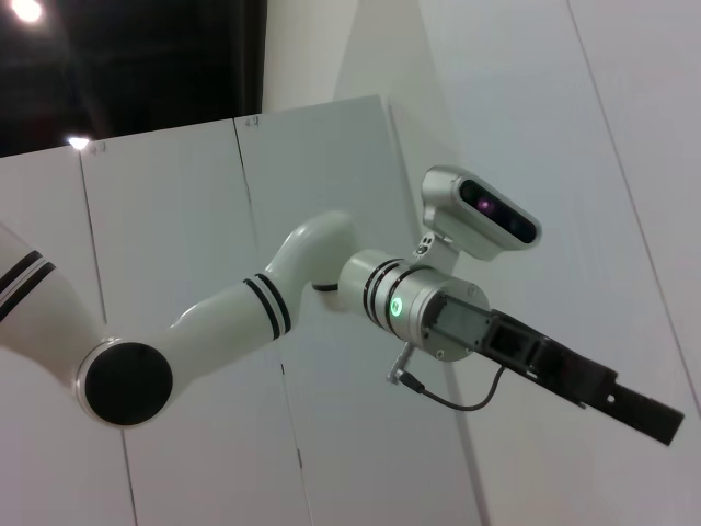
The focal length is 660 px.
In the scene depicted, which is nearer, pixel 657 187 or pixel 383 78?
pixel 657 187

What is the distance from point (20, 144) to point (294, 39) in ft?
10.212

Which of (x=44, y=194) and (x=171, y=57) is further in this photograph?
(x=171, y=57)

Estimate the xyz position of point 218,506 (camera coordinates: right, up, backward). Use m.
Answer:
(-0.312, -0.541, -1.499)

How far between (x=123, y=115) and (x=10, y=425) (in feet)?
12.907

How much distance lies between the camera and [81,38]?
4.290 m

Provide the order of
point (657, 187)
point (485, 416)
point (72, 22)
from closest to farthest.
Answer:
point (657, 187)
point (485, 416)
point (72, 22)

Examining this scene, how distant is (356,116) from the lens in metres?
1.700

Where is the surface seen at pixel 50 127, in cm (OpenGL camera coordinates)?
(-224.4, 101.3, -489.8)

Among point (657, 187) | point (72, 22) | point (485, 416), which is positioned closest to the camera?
point (657, 187)

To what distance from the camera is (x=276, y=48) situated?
3.266m

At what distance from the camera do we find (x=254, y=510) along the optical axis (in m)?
1.503

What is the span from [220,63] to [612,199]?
455.1 centimetres

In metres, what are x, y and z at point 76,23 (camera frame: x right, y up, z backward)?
(-1.755, 1.513, -4.175)

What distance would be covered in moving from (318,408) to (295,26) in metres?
1.773

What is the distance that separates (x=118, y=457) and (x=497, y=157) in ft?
3.523

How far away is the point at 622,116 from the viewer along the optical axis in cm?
73.5

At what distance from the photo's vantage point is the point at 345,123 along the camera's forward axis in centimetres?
169.6

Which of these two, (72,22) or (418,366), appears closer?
(418,366)

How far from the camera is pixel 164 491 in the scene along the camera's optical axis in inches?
59.01

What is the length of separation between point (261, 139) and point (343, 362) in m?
0.597

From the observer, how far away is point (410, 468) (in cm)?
153.3

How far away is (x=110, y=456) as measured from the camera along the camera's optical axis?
1501mm
